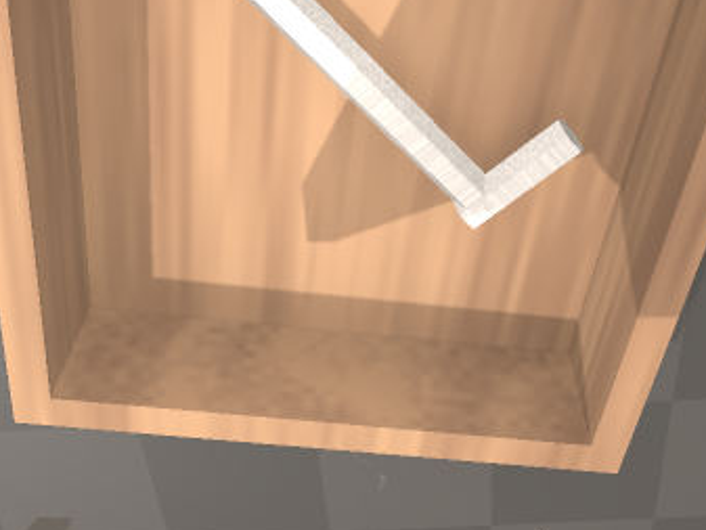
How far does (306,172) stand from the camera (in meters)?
0.140

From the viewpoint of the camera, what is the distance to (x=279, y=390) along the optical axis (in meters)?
0.145

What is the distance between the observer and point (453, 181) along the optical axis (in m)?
0.133

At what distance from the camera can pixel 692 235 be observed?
118mm

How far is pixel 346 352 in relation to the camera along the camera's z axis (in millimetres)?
154

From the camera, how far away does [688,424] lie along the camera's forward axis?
6.85 inches

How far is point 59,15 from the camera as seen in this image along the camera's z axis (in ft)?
0.399

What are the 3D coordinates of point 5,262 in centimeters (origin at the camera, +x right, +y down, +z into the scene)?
(-4.7, 0.0, 12.4)

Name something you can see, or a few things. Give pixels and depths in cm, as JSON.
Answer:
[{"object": "hex key", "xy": [399, 105], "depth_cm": 12.7}]

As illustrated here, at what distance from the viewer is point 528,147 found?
132 mm
